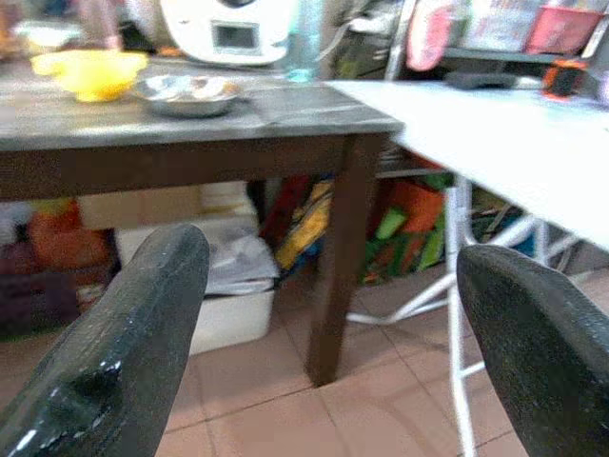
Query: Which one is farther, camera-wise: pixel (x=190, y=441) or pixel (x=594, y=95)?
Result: pixel (x=594, y=95)
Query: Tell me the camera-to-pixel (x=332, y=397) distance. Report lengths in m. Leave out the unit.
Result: 0.995
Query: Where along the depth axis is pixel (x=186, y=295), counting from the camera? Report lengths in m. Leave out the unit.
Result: 0.083
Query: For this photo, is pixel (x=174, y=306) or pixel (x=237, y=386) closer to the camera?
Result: pixel (x=174, y=306)
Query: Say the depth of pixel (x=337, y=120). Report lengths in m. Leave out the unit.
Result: 0.607
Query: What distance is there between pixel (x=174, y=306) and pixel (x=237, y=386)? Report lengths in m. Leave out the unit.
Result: 1.020
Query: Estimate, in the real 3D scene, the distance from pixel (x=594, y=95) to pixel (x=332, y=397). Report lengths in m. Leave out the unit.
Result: 1.054
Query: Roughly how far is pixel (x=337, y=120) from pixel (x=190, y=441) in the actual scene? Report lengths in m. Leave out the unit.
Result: 0.778
